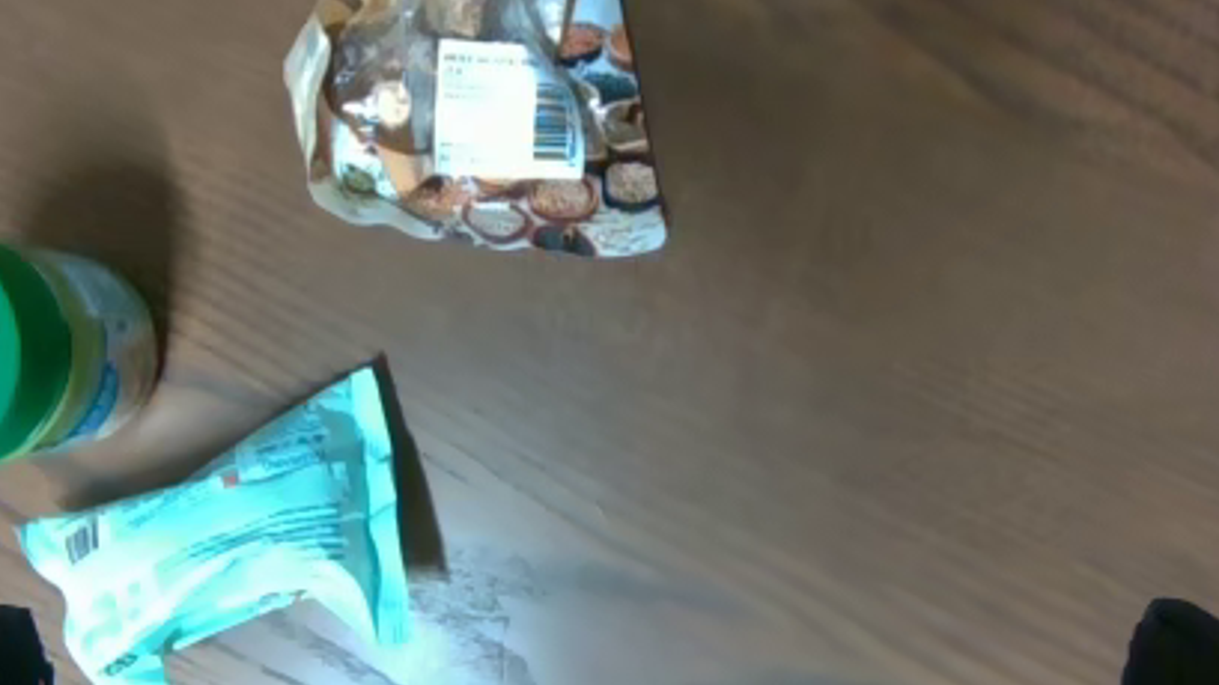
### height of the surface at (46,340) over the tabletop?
7.4 cm

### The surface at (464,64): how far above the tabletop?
3.6 cm

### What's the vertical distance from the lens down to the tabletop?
32.3 cm

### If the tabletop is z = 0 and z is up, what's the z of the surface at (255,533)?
4.5 cm

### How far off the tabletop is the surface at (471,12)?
3.6 cm

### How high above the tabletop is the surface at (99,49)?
0.0 cm

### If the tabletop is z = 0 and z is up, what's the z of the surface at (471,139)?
3.0 cm

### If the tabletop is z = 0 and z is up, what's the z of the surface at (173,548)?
4.6 cm

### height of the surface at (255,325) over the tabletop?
0.0 cm

